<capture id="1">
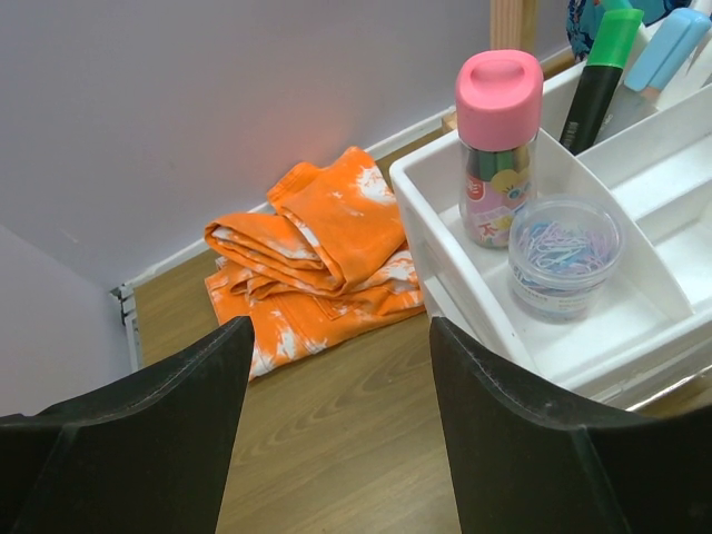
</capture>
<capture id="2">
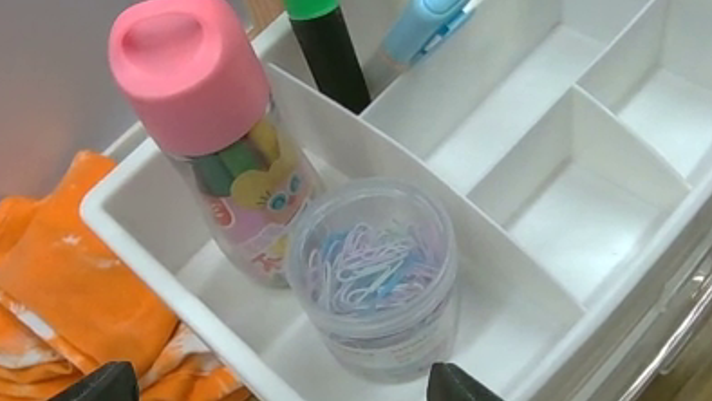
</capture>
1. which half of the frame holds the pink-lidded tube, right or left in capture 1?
right
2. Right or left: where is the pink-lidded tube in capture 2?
left
